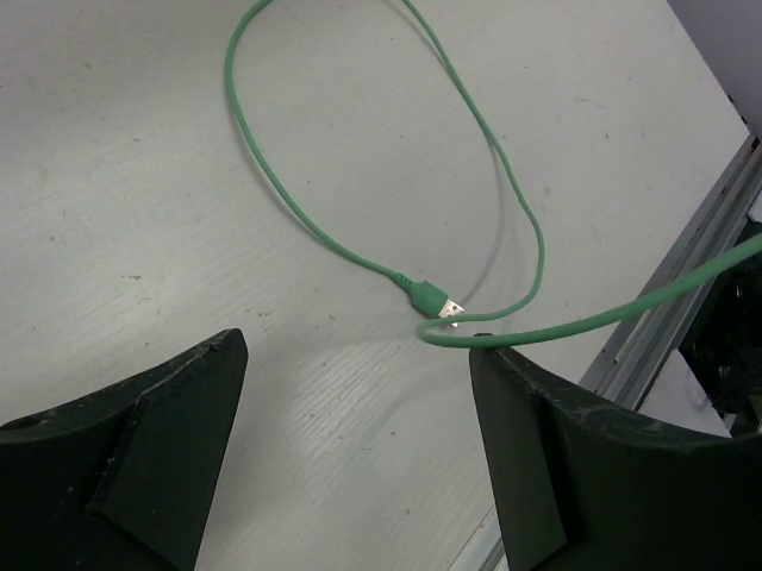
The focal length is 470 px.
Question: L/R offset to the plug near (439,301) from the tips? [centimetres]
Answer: right: 4.2 cm

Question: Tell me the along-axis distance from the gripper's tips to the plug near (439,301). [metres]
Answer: 0.078 m

